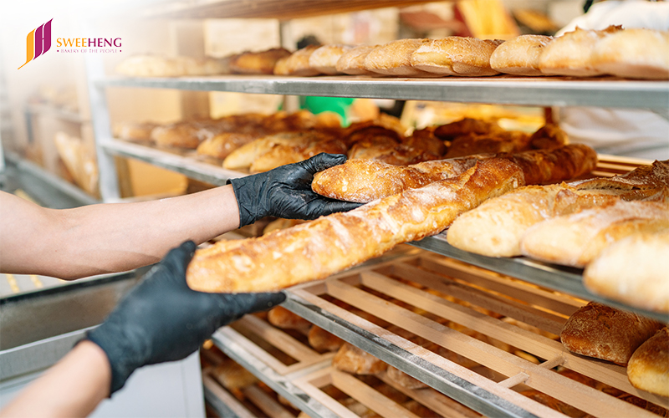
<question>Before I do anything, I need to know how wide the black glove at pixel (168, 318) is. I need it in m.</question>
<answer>0.090 meters.</answer>
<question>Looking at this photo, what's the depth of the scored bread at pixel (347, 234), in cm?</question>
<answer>76.4 centimeters.</answer>
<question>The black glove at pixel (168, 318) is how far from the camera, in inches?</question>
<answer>27.4 inches.</answer>
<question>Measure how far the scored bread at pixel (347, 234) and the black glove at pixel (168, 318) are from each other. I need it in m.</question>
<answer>0.204 meters.</answer>
